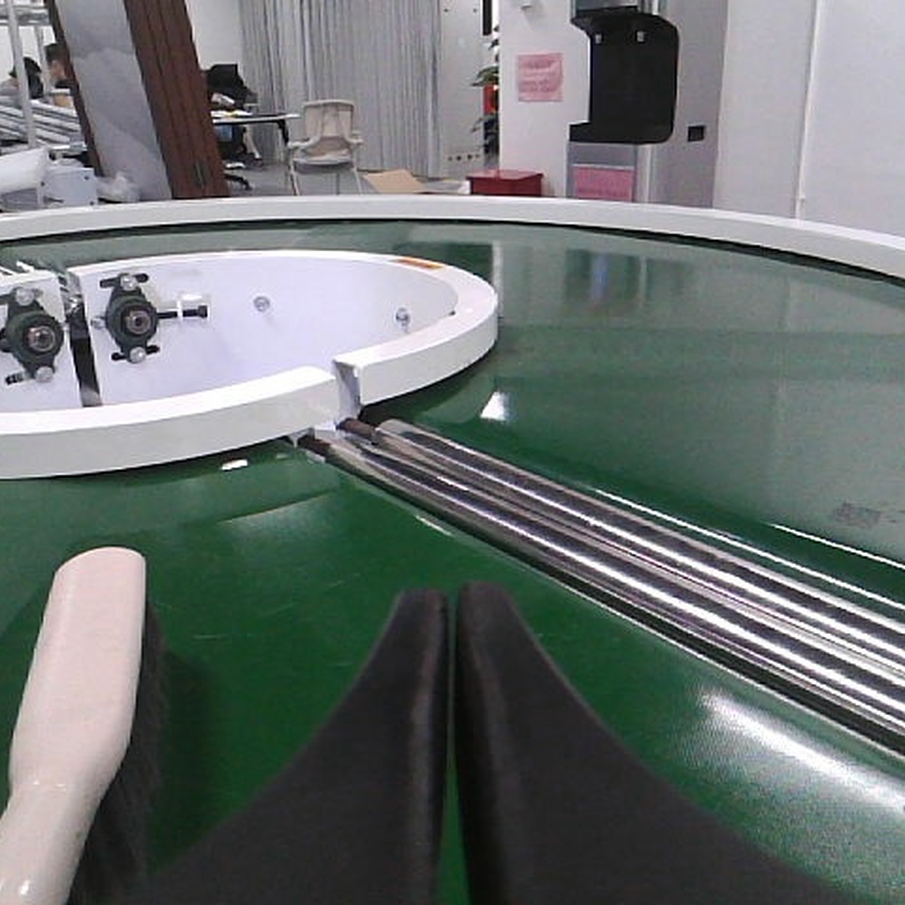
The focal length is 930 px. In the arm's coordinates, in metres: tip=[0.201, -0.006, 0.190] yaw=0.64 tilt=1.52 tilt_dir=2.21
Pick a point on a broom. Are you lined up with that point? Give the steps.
Broom: pixel (76, 700)
Where the gripper would land, going straight down: (445, 654)
Offset right in the picture ≈ -0.119 m
Offset up in the picture ≈ 0.150 m (measured parallel to the ground, though from here the point appears below the landing spot)
Picture right, in the arm's axes = (cos(yaw), sin(yaw)) = (cos(0.64), sin(0.64)) = (0.802, 0.597)
Picture up, in the arm's axes = (-sin(yaw), cos(yaw)) = (-0.597, 0.802)
Move = offset right · picture right + offset up · picture up = -0.119 · (0.802, 0.597) + 0.150 · (-0.597, 0.802) = (-0.185, 0.049) m
New position = tip + move = (0.201, -0.006) + (-0.185, 0.049) = (0.016, 0.043) m
Length of the move = √((-0.185)² + 0.049²) = 0.191 m
Lined up (within 0.02 m)? 0.191 ≥ 0.02, so no
